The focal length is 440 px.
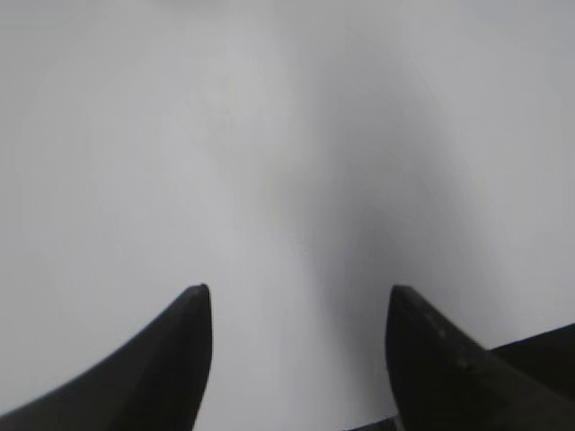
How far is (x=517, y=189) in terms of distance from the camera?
0.267m

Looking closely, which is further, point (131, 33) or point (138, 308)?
point (138, 308)

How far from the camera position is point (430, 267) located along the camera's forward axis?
0.906 feet

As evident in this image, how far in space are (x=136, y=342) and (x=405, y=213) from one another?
212 millimetres

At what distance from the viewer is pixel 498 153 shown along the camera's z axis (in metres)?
0.265

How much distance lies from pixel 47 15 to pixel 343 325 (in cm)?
26.4

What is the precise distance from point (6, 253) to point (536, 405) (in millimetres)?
312

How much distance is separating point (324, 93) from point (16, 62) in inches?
7.47

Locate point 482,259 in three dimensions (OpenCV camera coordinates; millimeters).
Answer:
(120, 38, 274)

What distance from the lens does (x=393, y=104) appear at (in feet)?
0.869

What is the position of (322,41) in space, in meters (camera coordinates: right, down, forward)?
(0.021, -0.093, 0.262)

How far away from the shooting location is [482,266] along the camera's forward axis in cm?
27.4

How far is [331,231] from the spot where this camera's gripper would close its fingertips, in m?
0.159

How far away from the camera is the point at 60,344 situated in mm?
295

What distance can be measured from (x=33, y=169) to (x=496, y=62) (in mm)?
289

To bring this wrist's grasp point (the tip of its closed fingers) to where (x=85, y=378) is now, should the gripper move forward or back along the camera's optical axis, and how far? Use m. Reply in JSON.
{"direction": "back", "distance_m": 0.044}

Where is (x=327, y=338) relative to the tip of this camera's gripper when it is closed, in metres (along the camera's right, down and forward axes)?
(0.023, 0.054, 0.165)

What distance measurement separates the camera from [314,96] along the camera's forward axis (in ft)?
0.874

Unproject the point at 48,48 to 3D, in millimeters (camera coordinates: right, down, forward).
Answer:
(-145, -92, 271)

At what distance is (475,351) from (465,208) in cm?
20.1

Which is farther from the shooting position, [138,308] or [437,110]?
[138,308]

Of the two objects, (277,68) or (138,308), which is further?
(138,308)

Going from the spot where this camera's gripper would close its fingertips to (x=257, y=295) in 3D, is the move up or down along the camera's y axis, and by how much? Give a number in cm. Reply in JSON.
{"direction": "down", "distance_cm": 2.7}

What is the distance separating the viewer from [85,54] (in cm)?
27.0

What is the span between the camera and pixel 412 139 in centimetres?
26.7
